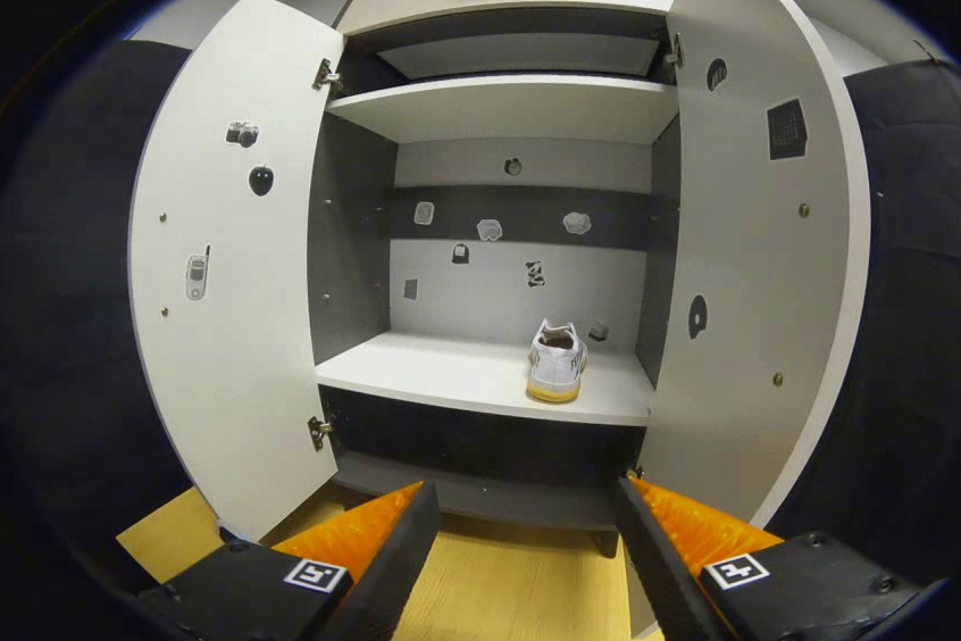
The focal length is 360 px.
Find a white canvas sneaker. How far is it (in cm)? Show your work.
Location: (560, 351)
Edge pixels: (530, 358), (585, 366)
Apparent size = sqrt((585 - 530)^2 + (366 - 358)^2) = 56 px
Actual size ≈ 7.4 cm
Distance = focal length * actual size / apparent size = 360 * 7.4 / 56 = 47.6 cm
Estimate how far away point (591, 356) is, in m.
0.646
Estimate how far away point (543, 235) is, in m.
0.658
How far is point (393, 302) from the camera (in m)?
0.728
